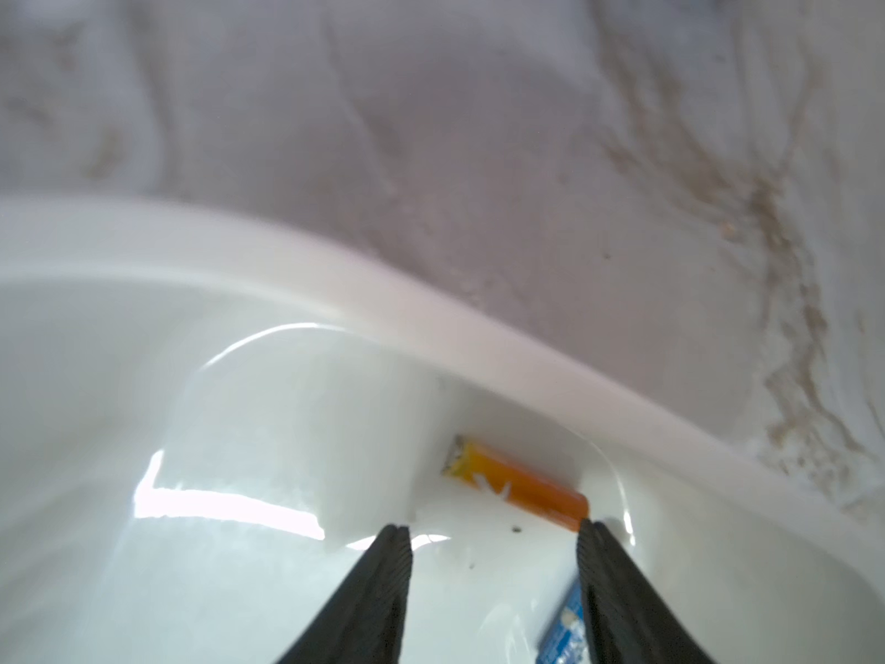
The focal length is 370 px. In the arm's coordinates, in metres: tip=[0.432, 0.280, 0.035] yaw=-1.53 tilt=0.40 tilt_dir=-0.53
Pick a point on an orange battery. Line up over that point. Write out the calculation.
Orange battery: at (516, 487)
Where the gripper would land: (488, 511)
Gap right in the picture ≈ 0.006 m
Gap up in the picture ≈ 0.009 m
Picture right, in the arm's axes = (cos(yaw), sin(yaw)) = (cos(-1.53), sin(-1.53)) = (0.041, -0.999)
Picture up, in the arm's axes = (-sin(yaw), cos(yaw)) = (0.999, 0.041)
Move = gap right * picture right + gap up * picture up = 0.006 * (0.041, -0.999) + 0.009 * (0.999, 0.041) = (0.009, -0.006) m
Goal = tip + move = (0.432, 0.280) + (0.009, -0.006) = (0.441, 0.274) m
Length of the move = sqrt(0.009^2 + (-0.006)^2) = 0.011 m
Already lined up (within 0.02 m)? 0.011 < 0.02, so yes
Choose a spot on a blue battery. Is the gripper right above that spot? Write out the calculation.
Blue battery: at (561, 627)
Where the gripper would land: (488, 511)
Gap right in the picture ≈ 0.022 m
Gap up in the picture ≈ -0.039 m
Picture right, in the arm's axes = (cos(yaw), sin(yaw)) = (cos(-1.53), sin(-1.53)) = (0.041, -0.999)
Picture up, in the arm's axes = (-sin(yaw), cos(yaw)) = (0.999, 0.041)
Move = gap right * picture right + gap up * picture up = 0.022 * (0.041, -0.999) + (-0.039) * (0.999, 0.041) = (-0.038, -0.024) m
Goal = tip + move = (0.432, 0.280) + (-0.038, -0.024) = (0.394, 0.256) m
Length of the move = sqrt((-0.038)^2 + (-0.024)^2) = 0.045 m
Lined up (within 0.02 m)? 0.045 >= 0.02, so no
